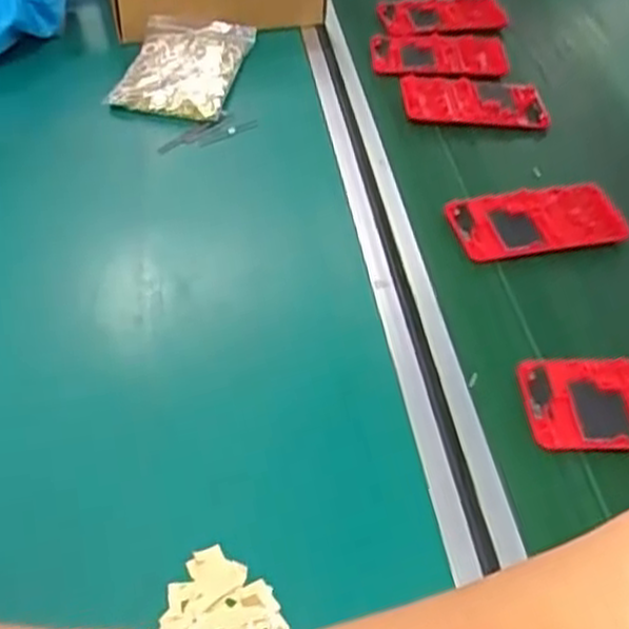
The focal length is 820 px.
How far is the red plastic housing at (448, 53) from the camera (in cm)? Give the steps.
Opposite edges: (370, 54), (508, 59)
True size ≈ 12.8 cm
Apparent size = √((508 - 370)² + (59 - 54)²) = 138 px
Distance = focal length × true size / apparent size = 820 × 12.8 / 138 = 76.1 cm
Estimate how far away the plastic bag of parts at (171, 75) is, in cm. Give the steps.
Opposite edges: (106, 102), (256, 30)
True size ≈ 14.5 cm
Apparent size = √((256 - 106)² + (102 - 30)²) = 166 px
Distance = focal length × true size / apparent size = 820 × 14.5 / 166 = 71.6 cm
